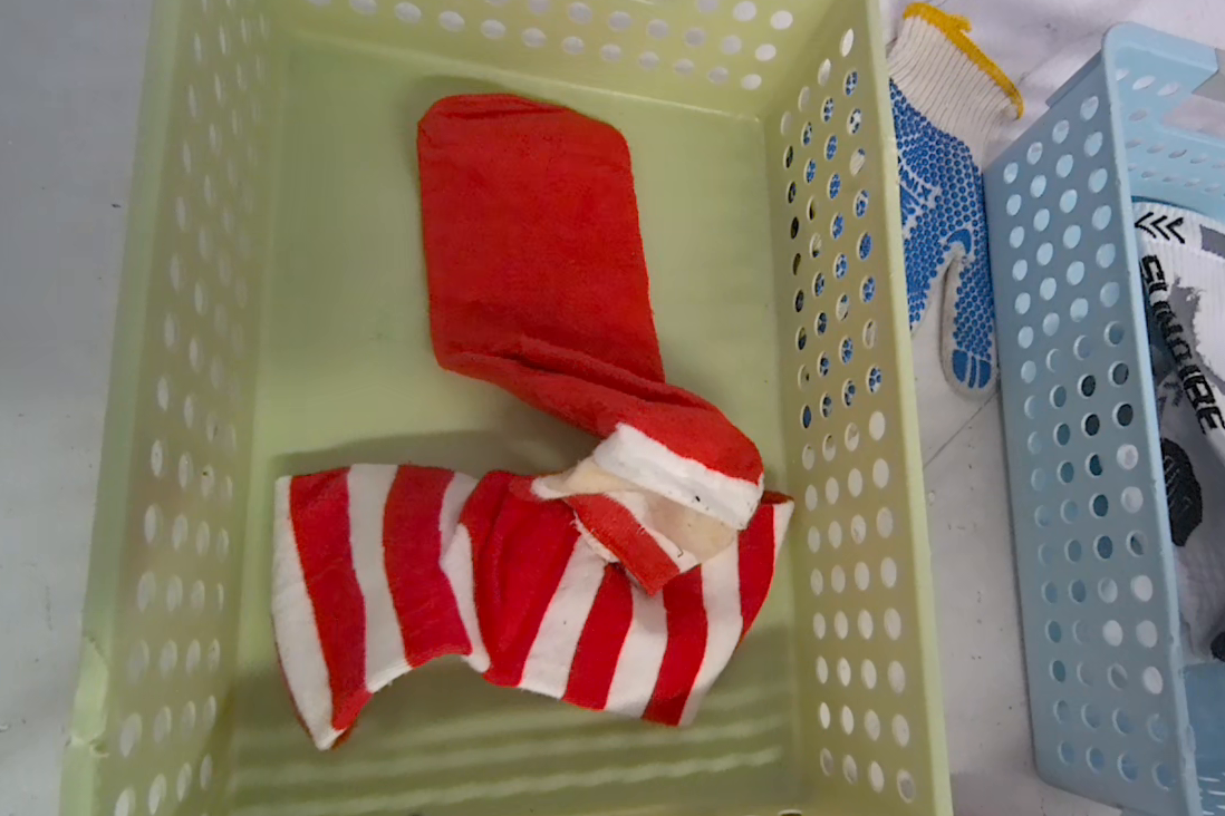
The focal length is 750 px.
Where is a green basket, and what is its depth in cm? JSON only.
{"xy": [329, 16], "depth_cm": 26.8}
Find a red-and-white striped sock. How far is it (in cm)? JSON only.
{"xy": [426, 564], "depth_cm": 21.5}
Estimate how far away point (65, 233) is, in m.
0.242
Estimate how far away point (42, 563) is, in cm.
22.5
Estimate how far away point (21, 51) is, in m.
0.247
